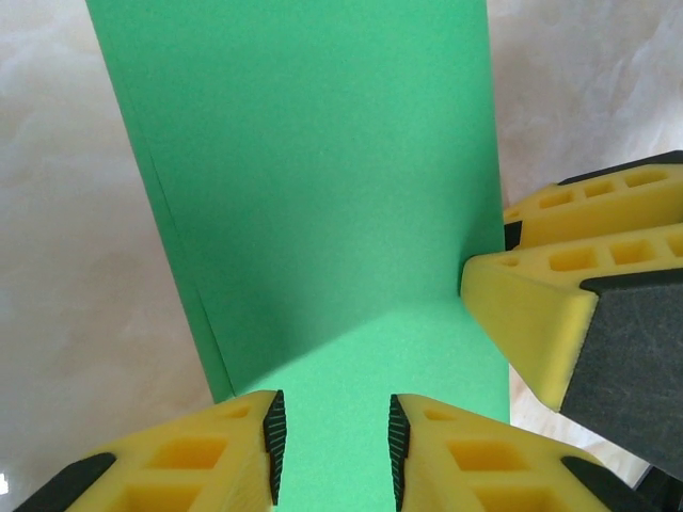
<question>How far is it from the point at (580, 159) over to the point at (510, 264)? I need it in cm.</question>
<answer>Best guess: 8.7 centimeters.</answer>
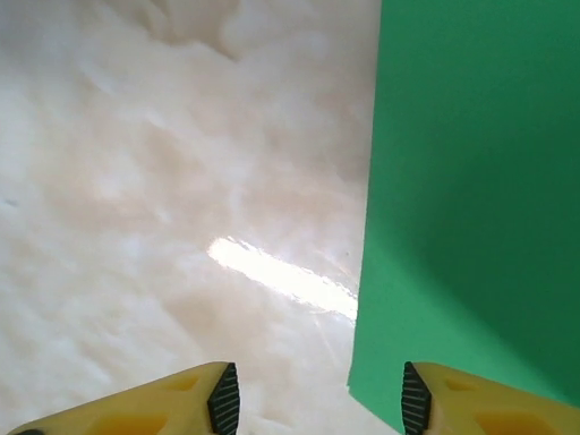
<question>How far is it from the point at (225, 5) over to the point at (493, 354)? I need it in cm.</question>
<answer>Best guess: 14.5 centimeters.</answer>
